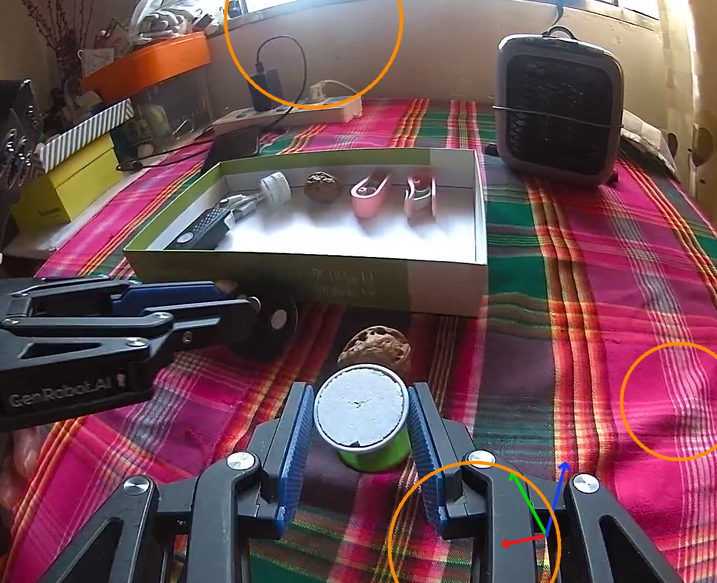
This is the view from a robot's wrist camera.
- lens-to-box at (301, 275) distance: 187mm
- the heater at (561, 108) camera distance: 232mm
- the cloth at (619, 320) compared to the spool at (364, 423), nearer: the spool
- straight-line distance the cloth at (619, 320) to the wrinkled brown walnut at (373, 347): 143mm
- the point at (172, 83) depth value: 533mm
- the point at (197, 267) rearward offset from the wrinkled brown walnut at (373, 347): 58mm
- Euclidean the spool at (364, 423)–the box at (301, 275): 98mm
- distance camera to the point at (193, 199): 287mm
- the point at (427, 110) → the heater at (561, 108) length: 286mm
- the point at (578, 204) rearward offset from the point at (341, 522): 138mm
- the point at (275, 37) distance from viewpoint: 554mm
